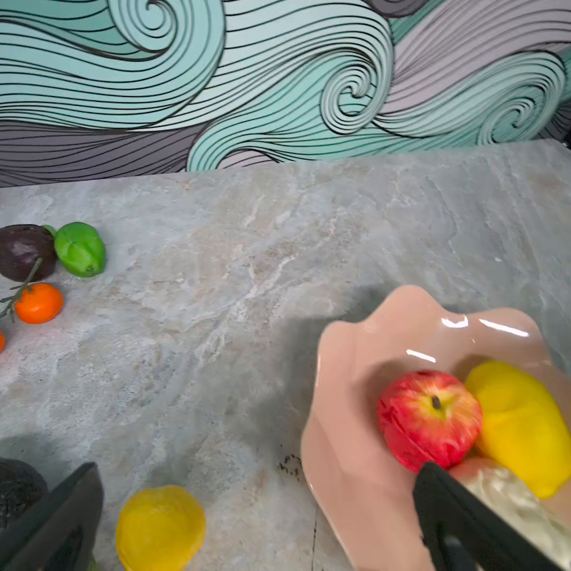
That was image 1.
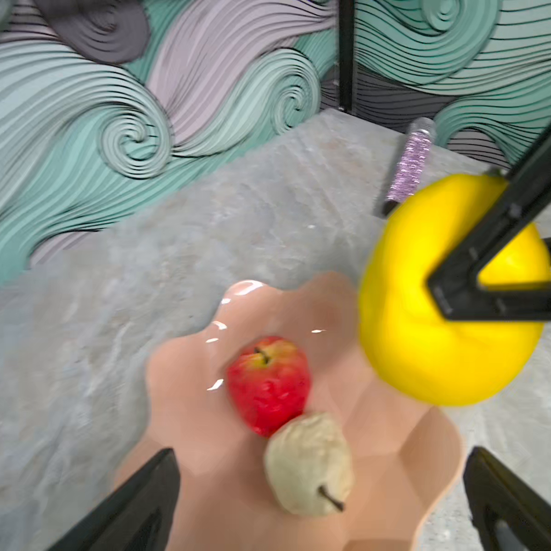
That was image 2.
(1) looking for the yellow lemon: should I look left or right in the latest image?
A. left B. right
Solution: B
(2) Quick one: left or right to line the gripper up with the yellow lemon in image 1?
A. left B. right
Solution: A
